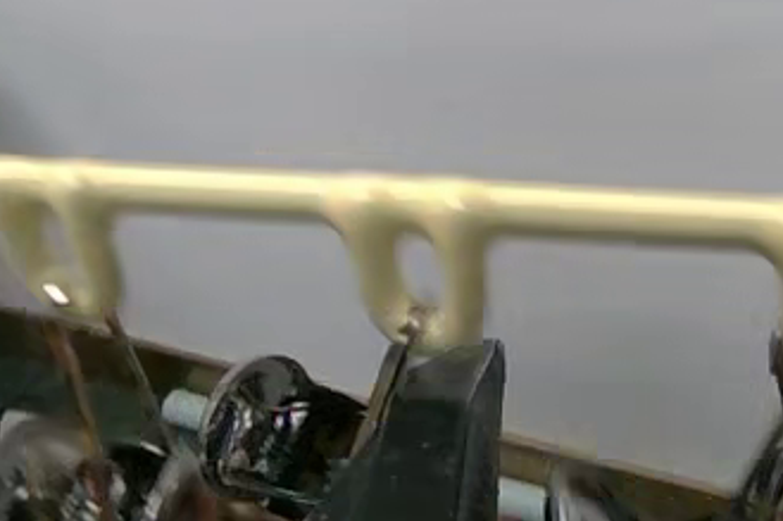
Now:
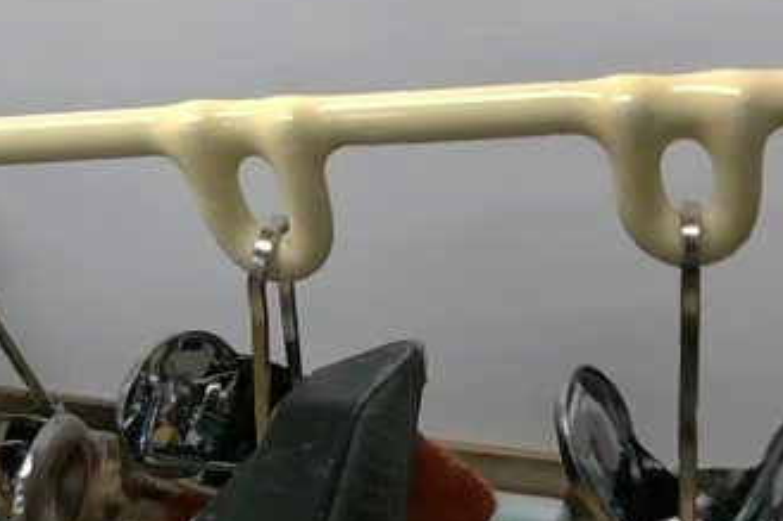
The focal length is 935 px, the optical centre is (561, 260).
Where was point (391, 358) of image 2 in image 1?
on the gripper
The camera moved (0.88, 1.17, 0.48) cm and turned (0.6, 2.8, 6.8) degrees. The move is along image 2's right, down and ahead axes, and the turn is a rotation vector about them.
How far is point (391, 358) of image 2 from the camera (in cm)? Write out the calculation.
Same point in image 1: it moves with the camera, so can't triangulate
Depth ≈ 9.9 cm
